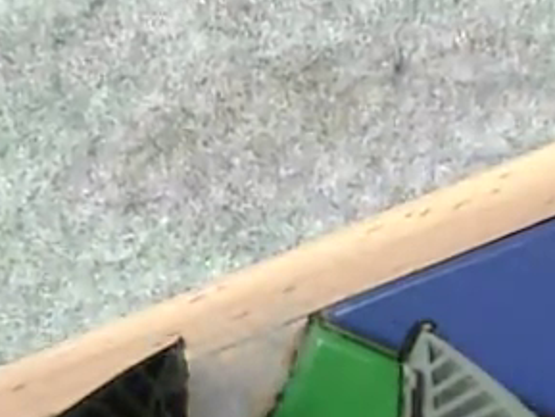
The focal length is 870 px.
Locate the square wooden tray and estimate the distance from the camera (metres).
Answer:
(467, 210), 0.129 metres

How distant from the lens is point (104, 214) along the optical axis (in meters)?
0.138

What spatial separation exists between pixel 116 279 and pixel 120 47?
3.7cm

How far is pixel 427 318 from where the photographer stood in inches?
5.12

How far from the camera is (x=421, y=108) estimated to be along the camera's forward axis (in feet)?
0.453

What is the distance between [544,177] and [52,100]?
0.250 ft

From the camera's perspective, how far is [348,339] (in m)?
0.129

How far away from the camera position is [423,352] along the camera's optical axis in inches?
4.77

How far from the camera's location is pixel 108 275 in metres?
0.138

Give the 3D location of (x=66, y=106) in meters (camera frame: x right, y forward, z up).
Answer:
(-0.034, 0.137, 0.016)

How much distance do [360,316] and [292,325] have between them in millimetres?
10

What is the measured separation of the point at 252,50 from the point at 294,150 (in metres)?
0.017

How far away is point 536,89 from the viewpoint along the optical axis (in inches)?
5.44

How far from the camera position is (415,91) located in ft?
0.453

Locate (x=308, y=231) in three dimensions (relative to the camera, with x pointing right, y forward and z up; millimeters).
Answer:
(5, 138, -4)
